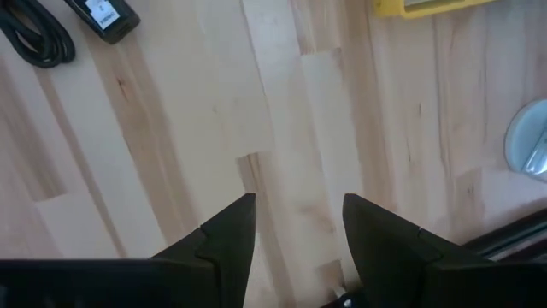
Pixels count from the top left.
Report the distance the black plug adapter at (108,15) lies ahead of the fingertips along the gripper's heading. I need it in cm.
Approx. 12.1 centimeters.
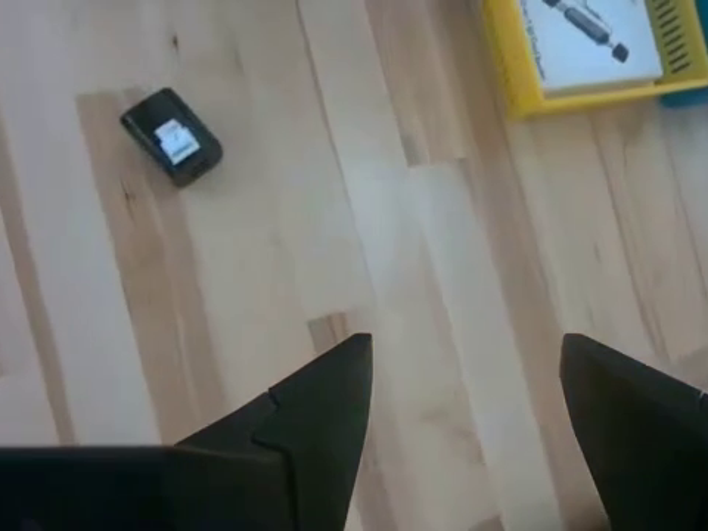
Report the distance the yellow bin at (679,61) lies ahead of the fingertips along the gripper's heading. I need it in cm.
Approx. 28.6 centimeters.
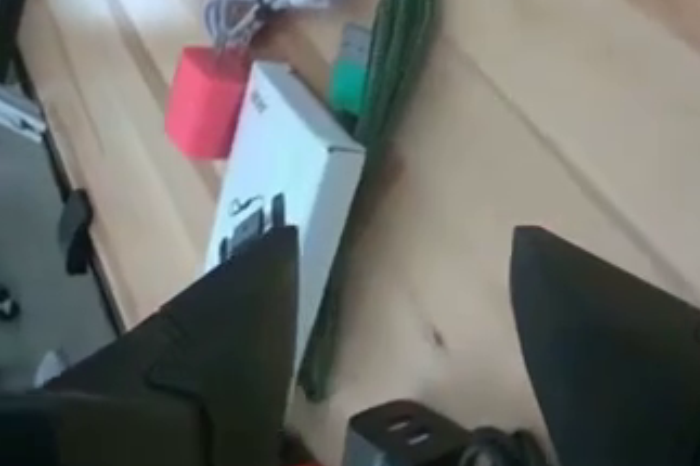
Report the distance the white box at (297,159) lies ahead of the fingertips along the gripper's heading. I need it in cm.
Approx. 12.4 centimeters.
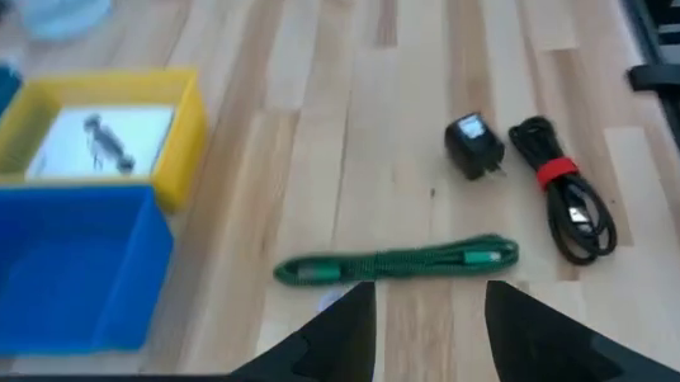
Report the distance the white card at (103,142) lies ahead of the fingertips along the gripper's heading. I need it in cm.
Approx. 23.9 centimeters.
